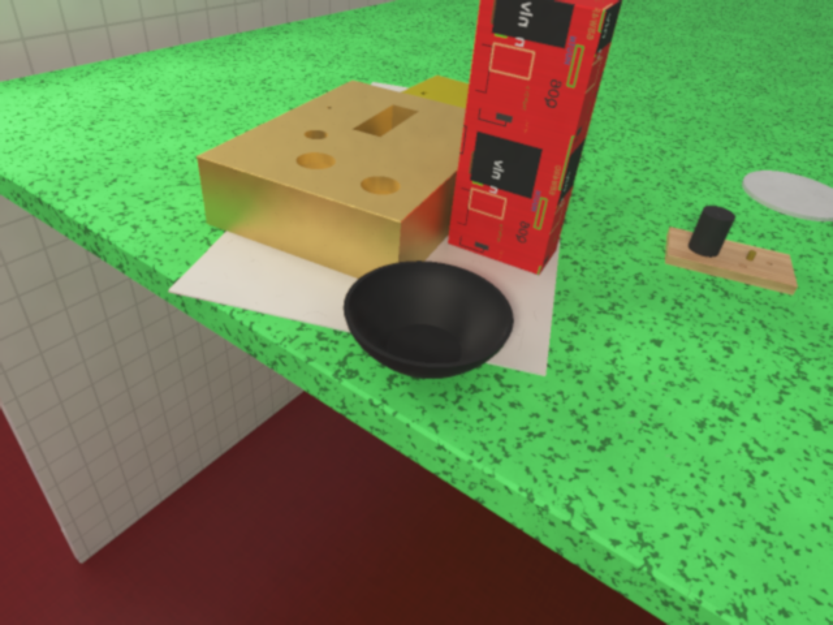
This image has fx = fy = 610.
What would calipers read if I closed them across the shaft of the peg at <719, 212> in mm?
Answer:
24
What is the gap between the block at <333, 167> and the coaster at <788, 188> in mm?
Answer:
238
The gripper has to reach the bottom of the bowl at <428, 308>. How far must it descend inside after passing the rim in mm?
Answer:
30
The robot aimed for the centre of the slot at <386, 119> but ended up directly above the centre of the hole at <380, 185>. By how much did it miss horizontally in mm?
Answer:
119
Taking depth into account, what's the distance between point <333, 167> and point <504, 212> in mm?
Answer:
124
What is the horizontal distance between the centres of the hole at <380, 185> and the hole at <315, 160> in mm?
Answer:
56
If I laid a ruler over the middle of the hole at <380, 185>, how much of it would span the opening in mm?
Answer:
27
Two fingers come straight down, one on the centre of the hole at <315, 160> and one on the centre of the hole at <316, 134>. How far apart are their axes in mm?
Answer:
47
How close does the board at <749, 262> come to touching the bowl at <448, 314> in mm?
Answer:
178
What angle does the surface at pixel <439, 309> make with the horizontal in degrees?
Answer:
44
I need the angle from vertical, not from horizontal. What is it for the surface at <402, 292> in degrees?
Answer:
39
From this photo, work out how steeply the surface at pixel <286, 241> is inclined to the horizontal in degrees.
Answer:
90
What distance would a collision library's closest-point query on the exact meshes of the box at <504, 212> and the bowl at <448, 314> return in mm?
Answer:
72
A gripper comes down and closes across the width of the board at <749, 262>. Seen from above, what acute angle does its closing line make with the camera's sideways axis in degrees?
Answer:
74
